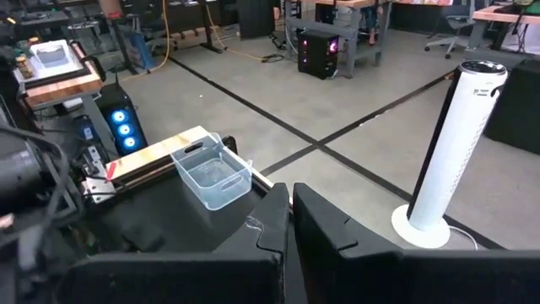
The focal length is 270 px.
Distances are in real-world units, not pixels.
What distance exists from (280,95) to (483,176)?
1990mm

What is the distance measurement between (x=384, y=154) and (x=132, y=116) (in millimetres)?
1979

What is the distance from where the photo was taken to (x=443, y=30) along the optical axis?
4264mm

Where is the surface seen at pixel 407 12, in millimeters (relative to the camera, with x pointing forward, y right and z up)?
(4588, 2337, 2333)

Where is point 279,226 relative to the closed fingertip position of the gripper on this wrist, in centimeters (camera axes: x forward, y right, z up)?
(-3.9, -0.8, -0.1)

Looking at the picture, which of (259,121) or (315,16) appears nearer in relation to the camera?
(259,121)

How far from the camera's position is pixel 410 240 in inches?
57.70

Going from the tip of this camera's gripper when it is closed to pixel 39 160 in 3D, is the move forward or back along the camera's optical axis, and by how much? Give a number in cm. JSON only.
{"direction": "forward", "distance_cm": 16.7}

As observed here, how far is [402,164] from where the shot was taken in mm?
2017

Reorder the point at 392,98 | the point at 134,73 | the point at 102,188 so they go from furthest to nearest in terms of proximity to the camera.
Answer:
1. the point at 134,73
2. the point at 392,98
3. the point at 102,188

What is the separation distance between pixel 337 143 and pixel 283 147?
441mm

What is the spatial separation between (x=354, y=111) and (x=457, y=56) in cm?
228.1

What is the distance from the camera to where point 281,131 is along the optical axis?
2491mm

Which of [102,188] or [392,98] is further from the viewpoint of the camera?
[392,98]

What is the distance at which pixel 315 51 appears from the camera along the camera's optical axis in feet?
11.043

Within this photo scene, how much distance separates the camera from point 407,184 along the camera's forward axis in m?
1.849

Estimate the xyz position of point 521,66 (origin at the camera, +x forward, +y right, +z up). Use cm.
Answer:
(193.2, 179.5, 59.8)

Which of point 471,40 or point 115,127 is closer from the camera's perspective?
point 115,127

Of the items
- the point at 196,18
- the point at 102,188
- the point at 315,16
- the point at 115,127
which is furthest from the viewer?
the point at 196,18

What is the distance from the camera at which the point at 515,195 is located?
1712 mm

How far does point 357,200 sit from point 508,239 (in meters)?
0.799

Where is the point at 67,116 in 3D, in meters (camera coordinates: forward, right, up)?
(1.995, -1.481, 0.246)

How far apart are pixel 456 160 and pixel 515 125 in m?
1.409

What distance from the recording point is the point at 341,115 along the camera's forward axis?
2670mm

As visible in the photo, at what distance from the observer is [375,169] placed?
198.9 centimetres

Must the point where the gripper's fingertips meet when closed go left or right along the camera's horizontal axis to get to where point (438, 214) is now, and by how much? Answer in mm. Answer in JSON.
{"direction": "right", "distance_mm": 862}

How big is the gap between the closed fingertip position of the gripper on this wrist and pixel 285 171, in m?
1.928
